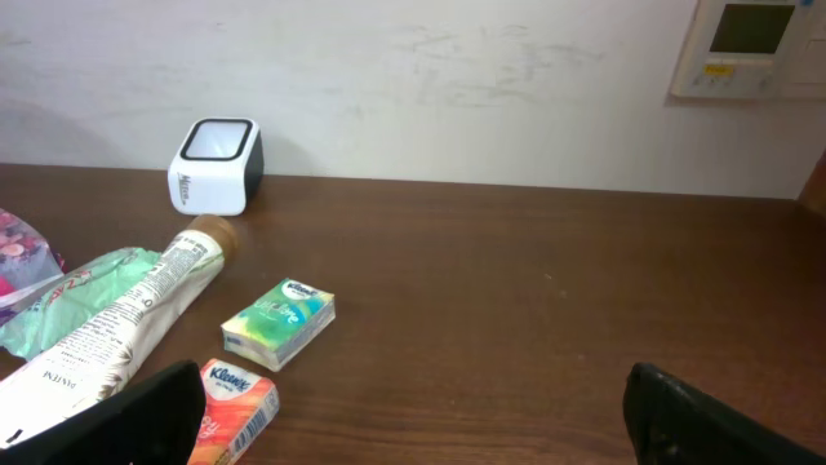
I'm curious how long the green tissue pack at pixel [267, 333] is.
It's about 7.4 cm long.
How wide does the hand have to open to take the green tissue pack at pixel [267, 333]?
Around 5.2 cm across.
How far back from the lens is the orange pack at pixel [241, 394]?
26.3 cm.
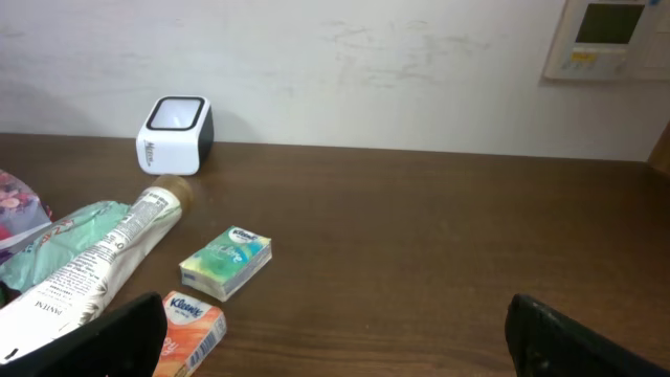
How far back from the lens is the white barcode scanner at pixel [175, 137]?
48.9 cm.
